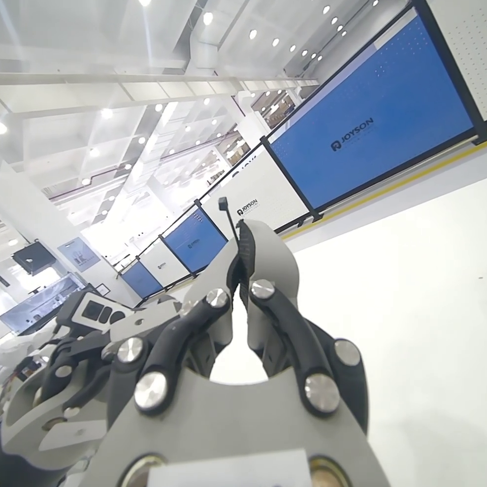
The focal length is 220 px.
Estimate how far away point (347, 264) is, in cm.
40.5
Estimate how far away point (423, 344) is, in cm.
21.7
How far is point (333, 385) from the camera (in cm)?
5.7
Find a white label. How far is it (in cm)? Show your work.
Position in the image: (274, 481)
Opposite edges: (147, 480), (310, 480)
Span in pixels = 310 − 147 = 163 px
True span ≈ 3.2 cm
Depth = focal length × true span ÷ span in pixels = 220 × 3.2 ÷ 163 = 4.3 cm
